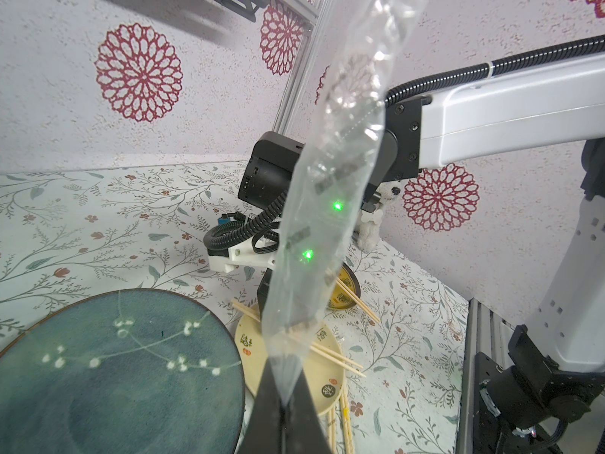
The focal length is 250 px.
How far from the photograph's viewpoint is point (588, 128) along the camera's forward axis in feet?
0.66

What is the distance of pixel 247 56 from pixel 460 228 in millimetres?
684

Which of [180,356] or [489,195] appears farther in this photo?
[489,195]

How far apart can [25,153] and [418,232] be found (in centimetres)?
86.8

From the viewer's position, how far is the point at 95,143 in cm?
48.1

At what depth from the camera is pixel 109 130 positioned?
49.0cm

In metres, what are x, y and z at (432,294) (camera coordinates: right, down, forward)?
(0.302, 0.148, 0.614)

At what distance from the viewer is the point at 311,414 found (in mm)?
65

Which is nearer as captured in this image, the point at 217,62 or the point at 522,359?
the point at 522,359

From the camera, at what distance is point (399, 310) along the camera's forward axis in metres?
0.52

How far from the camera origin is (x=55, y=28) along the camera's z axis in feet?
1.20

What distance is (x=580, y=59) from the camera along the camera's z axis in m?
0.20

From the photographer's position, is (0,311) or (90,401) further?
(0,311)

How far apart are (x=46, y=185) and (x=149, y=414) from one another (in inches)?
15.46

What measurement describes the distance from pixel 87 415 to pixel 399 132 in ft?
1.12

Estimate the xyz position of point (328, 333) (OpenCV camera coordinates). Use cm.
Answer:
(3.6, 14.8, 37.9)

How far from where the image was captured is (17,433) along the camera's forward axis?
17.8 cm
